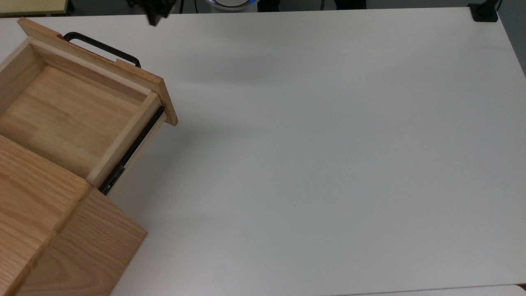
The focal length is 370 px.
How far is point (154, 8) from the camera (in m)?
0.637
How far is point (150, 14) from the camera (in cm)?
66.8
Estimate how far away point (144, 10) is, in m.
0.654
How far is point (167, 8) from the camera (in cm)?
62.1
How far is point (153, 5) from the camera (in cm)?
62.2
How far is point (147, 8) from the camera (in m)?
0.651
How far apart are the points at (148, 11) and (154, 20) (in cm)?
2.9
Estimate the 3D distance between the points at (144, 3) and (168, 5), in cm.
5.8
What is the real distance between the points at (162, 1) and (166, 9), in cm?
3.3
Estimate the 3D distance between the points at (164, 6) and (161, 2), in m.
0.033
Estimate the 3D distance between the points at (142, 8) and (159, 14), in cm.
2.9
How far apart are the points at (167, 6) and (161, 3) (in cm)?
3.9
